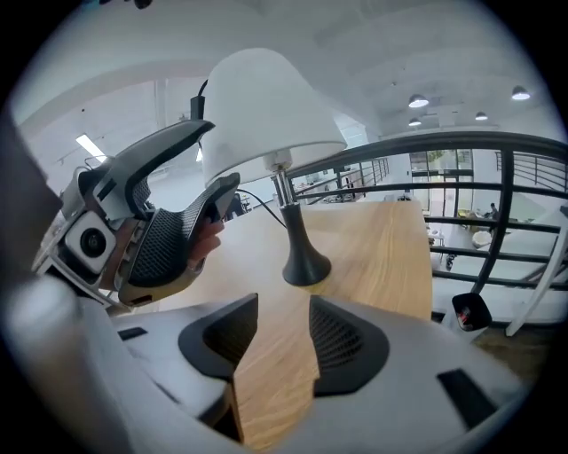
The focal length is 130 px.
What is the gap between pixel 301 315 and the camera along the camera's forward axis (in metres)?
0.171

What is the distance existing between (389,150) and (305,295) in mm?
694

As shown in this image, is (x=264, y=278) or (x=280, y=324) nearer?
(x=280, y=324)

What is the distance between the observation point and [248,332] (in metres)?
0.087

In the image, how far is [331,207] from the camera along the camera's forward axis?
63.5 cm

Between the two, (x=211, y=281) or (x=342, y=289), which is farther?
(x=211, y=281)

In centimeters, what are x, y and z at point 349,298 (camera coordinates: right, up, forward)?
(9.5, -10.7, 17.2)

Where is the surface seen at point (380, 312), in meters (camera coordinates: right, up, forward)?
(0.056, -0.052, 0.061)

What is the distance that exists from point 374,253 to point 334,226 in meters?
0.185

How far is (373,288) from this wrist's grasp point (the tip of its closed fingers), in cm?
16.0

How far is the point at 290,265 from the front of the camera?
0.778 ft

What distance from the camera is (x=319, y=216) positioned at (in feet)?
1.807

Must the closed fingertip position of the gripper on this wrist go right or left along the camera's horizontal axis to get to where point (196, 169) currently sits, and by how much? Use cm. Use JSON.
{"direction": "left", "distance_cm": 322.8}

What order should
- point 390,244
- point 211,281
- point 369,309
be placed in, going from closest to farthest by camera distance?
point 369,309
point 390,244
point 211,281

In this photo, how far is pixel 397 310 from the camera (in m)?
0.123

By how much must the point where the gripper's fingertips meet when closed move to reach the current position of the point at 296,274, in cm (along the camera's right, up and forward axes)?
(2.8, -3.3, 12.2)

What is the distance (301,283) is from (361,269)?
112mm

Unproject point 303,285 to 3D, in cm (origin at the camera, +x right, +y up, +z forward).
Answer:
(3.2, -10.5, 22.3)

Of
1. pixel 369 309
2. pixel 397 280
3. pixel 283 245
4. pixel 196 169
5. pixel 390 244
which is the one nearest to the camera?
pixel 369 309

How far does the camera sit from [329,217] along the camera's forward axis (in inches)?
19.71

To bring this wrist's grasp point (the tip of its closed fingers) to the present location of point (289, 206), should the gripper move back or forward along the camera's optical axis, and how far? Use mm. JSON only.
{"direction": "forward", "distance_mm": 102}

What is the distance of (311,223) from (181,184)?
5298 millimetres

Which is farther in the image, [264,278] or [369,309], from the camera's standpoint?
[264,278]

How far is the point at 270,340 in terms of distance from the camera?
145 millimetres

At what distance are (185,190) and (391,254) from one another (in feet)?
17.996

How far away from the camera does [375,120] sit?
9.541 feet

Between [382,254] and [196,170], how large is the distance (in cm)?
562.6
